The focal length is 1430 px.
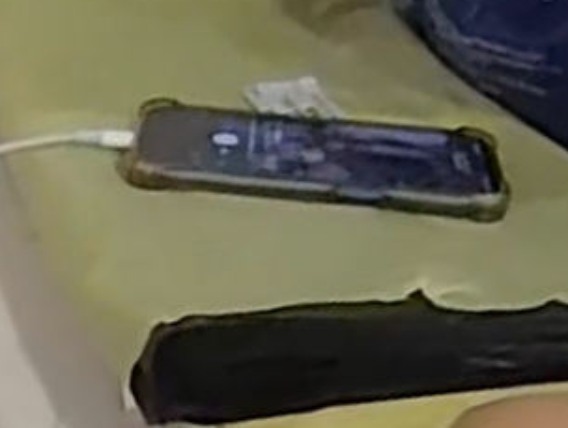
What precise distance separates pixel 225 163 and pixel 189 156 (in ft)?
0.054

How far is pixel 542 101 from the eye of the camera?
0.697m

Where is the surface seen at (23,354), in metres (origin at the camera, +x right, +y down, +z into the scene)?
(-0.111, 0.060, 0.603)

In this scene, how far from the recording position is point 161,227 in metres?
0.581

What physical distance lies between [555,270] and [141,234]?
166 mm

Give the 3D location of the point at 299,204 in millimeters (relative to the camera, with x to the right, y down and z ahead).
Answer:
(7, -4, 614)

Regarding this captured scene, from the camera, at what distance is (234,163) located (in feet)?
2.080

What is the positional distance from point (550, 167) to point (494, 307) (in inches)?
5.41

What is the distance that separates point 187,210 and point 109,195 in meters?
0.036

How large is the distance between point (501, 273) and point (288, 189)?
10.5cm

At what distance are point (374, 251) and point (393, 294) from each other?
0.039 meters

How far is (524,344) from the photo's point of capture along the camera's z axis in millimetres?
544

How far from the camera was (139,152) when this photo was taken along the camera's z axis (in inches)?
25.14

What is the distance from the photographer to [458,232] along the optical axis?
23.73 inches

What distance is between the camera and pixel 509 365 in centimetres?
53.9

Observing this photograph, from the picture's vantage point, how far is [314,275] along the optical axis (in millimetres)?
549

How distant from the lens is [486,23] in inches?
27.78

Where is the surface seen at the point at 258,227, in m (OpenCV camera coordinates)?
(-0.010, 0.005, 0.589)
